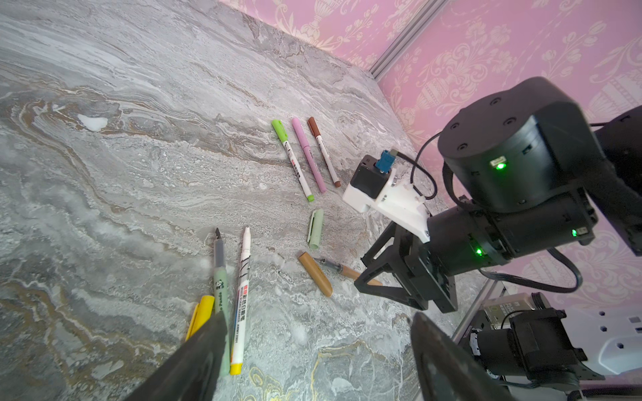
the white pen near (244, 272) depth along approach from the jaw tips	4.5 inches
the tan pen near (342, 269) range from camera	12.2 inches
gripper translation to the yellow cap near (235, 368)	2.7 inches to the left; 4.8 inches down; 2.0 inches forward
the tan pen near (342, 269) side relative to gripper (left/right)	Right
